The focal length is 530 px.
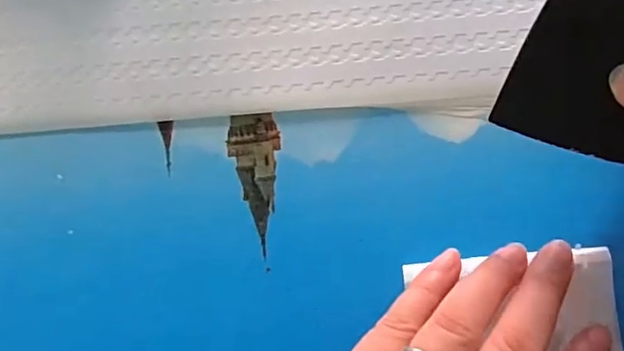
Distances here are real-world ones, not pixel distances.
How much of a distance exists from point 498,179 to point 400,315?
0.248ft

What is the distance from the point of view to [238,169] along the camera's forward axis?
9.62 inches

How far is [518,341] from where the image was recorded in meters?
0.159

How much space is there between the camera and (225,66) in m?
0.252

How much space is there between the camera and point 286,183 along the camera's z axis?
238mm

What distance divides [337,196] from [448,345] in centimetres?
9.1

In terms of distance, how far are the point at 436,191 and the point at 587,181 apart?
2.52 inches

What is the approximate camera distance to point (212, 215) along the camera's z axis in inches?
9.60

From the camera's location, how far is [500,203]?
21.8 cm

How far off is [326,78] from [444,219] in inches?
3.18

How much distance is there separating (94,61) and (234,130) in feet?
0.230

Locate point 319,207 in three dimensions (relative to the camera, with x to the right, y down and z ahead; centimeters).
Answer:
(0.5, 1.4, 23.4)

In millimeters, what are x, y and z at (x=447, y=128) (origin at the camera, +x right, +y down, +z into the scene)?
(59, -20, 224)

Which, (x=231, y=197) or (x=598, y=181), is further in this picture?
(x=231, y=197)

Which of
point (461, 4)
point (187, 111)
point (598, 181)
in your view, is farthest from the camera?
point (187, 111)

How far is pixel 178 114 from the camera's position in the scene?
25.5 centimetres

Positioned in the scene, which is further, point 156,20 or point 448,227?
point 156,20

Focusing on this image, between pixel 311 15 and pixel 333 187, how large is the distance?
0.078 m

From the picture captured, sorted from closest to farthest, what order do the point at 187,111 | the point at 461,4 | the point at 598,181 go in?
1. the point at 598,181
2. the point at 461,4
3. the point at 187,111

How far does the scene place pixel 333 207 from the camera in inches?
9.21

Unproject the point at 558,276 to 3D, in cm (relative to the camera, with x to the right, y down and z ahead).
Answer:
(9.0, 3.7, 18.1)

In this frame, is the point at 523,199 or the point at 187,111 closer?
the point at 523,199

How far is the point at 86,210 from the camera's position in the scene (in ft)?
0.847
